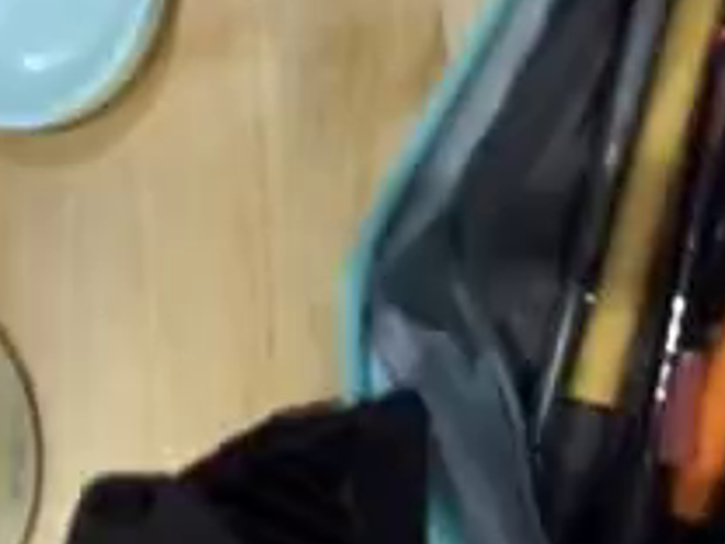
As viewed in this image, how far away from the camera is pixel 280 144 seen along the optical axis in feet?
1.08

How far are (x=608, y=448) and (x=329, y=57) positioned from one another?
0.13 m

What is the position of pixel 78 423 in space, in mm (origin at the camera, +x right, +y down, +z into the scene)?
(-75, 41, 343)

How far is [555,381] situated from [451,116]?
0.06 meters

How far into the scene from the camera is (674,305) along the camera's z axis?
250 mm

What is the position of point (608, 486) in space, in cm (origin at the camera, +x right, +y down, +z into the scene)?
(4.9, 4.2, 24.6)

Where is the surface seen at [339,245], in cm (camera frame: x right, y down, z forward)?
(-0.5, -0.6, 32.0)

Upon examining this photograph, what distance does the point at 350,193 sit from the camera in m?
0.32

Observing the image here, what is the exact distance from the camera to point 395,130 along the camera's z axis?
31.7 cm

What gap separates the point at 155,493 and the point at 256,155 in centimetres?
19.8

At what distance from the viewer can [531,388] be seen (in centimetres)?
26.1

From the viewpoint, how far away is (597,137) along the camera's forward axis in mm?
267

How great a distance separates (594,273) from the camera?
26.0 cm

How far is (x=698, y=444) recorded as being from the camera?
0.24 m

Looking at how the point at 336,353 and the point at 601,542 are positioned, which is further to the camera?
the point at 336,353

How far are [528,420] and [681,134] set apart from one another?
0.219 feet

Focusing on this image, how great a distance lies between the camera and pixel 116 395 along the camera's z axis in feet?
1.11

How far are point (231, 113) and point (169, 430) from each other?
84mm

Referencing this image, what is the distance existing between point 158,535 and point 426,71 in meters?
0.20
